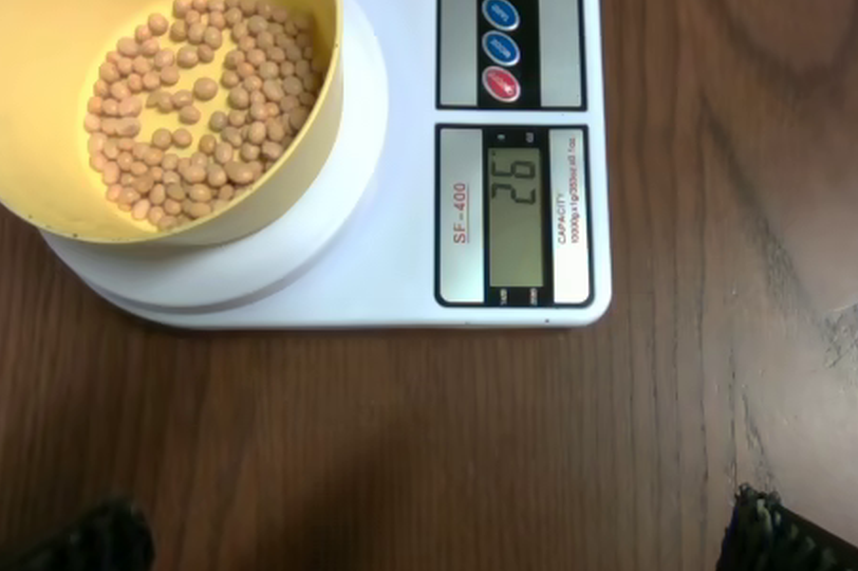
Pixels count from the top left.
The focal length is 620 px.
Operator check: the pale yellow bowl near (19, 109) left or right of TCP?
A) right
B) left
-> B) left
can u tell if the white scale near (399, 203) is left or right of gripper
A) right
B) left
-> B) left
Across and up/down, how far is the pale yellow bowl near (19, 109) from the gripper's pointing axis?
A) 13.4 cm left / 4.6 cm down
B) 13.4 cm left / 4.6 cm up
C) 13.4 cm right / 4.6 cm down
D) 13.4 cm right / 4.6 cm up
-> B) 13.4 cm left / 4.6 cm up
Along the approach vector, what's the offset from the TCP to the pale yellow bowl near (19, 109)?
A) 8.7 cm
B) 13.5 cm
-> B) 13.5 cm
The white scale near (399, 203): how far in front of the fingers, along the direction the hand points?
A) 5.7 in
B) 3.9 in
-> A) 5.7 in
